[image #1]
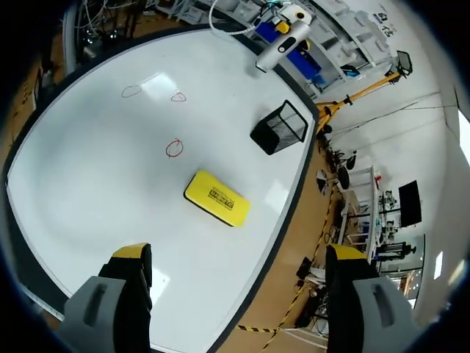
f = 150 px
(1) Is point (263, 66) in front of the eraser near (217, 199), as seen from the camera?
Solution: no
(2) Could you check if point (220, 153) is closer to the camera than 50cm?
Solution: yes
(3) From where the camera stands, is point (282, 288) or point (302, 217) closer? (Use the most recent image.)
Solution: point (282, 288)
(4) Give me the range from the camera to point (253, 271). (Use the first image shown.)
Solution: 27.0cm
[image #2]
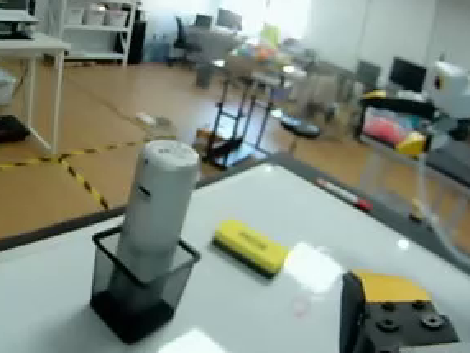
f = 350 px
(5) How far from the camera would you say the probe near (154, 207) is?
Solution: 27.0cm
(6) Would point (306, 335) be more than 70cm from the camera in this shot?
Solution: no
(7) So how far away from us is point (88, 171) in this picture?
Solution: 201.0cm
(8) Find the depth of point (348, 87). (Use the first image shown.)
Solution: 143.0cm
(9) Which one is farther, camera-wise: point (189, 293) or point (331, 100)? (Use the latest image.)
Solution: point (331, 100)
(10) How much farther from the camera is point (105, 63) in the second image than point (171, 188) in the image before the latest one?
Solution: 437.0cm
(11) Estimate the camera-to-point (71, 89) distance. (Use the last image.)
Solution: 322.2cm
